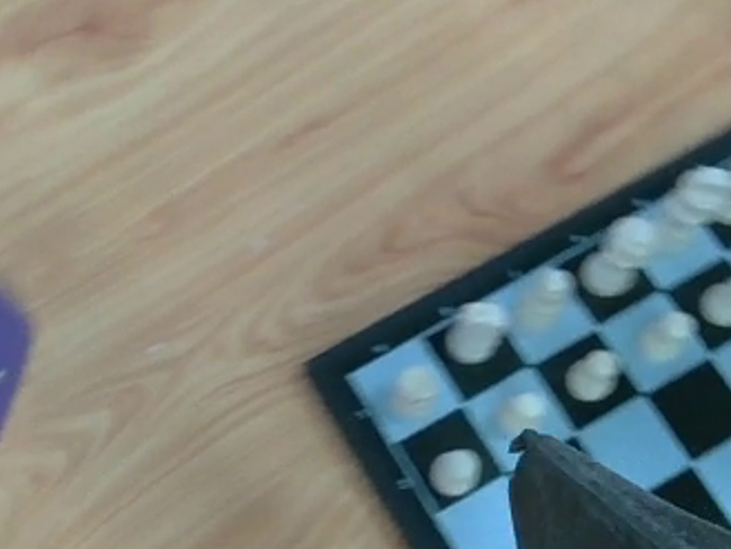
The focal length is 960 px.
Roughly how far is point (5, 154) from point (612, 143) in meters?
0.275

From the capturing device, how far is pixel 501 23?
0.470 meters

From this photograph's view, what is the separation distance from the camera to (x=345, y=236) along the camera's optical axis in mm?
427

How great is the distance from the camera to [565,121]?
453 mm

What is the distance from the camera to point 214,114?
44.5cm

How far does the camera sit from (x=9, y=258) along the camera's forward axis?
41.5cm

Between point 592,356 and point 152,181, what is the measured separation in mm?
204

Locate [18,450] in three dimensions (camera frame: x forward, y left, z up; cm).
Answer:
(38.5, 14.5, -7.3)

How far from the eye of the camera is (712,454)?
38.5 cm

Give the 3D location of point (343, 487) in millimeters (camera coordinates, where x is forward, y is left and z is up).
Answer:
(388, 10, -87)

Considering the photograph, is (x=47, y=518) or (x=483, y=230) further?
(x=483, y=230)

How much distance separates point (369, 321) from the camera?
0.414m

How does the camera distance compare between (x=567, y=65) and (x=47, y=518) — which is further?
(x=567, y=65)

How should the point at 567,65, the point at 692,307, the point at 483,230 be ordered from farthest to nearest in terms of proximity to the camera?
the point at 567,65
the point at 483,230
the point at 692,307

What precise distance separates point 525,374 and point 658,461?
6.0 cm

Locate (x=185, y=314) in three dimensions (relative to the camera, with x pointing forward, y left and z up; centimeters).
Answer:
(41.0, 7.9, -1.7)

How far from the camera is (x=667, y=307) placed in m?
0.404

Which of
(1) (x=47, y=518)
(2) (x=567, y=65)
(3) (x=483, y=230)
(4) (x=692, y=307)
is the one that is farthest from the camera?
(2) (x=567, y=65)

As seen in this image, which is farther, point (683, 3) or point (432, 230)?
point (683, 3)

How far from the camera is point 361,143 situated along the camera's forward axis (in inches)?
17.47

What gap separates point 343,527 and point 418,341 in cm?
8.1

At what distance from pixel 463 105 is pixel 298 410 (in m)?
0.160

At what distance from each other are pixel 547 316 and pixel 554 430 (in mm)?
46
